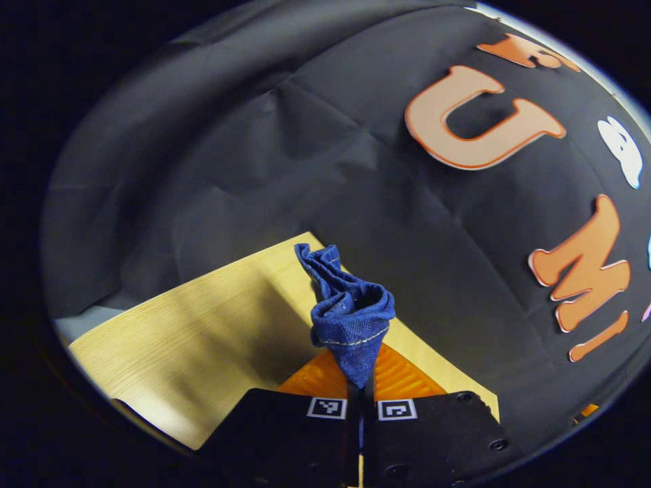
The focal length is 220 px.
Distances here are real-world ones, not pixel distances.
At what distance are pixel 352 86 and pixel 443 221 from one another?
0.438m

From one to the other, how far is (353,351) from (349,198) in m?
0.525

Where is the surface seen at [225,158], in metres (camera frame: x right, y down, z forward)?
(-0.292, -0.271, 0.526)

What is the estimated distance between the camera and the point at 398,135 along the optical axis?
1.441 ft

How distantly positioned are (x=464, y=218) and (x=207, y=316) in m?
0.541

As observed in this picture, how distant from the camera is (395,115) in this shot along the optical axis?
1.365 feet

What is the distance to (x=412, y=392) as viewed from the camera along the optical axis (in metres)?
0.065

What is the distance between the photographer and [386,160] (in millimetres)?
482

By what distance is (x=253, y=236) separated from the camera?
677 mm

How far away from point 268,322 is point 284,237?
39.2 centimetres

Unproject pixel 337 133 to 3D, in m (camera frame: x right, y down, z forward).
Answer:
(0.018, -0.322, 0.490)

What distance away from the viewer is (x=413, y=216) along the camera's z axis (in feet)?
1.600

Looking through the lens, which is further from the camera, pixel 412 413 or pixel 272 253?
pixel 272 253

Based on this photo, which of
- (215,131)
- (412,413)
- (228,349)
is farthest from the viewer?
(215,131)

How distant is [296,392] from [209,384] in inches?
8.43

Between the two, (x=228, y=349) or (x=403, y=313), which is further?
(x=403, y=313)

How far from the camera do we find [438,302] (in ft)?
1.737

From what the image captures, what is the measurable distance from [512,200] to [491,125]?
0.201 metres

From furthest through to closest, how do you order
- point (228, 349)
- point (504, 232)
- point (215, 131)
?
point (215, 131) → point (504, 232) → point (228, 349)

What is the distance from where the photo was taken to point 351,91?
0.401 metres

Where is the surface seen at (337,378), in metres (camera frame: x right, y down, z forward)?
(0.002, 0.071, 0.083)

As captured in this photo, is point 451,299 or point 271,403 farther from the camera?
point 451,299

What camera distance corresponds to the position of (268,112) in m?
0.460
